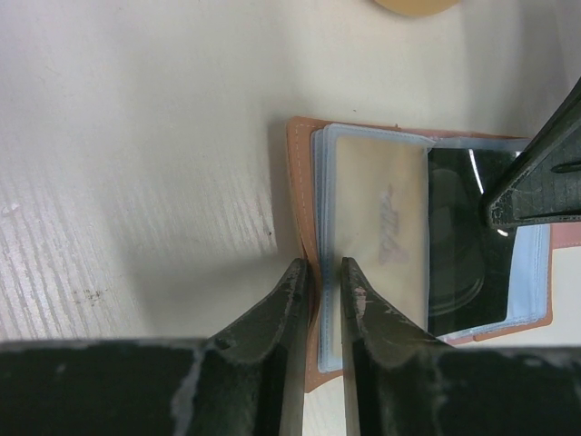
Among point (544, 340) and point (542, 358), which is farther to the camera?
point (544, 340)

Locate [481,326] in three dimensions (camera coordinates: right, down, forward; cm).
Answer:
(9.3, 5.3, 18.2)

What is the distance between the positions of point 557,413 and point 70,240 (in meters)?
0.136

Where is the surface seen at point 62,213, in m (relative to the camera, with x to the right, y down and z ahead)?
(-0.071, -0.002, 0.129)

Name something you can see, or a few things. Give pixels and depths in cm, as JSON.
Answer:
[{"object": "half-pocketed black card", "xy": [459, 273], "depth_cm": 17.4}, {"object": "card holder", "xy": [299, 191], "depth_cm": 14.9}]

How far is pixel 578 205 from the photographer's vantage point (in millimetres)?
160

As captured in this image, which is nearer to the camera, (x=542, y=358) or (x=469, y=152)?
(x=542, y=358)

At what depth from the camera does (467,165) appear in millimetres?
177

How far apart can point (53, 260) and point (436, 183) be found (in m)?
0.147

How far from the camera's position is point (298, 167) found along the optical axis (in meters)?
0.149

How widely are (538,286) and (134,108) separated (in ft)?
0.686

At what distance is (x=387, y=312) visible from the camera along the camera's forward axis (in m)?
0.090

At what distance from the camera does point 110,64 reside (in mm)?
132

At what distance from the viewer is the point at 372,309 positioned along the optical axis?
9.2cm

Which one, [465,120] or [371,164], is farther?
[465,120]

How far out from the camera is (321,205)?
15.0 centimetres

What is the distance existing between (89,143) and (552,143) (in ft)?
0.576

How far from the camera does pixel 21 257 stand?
126 mm
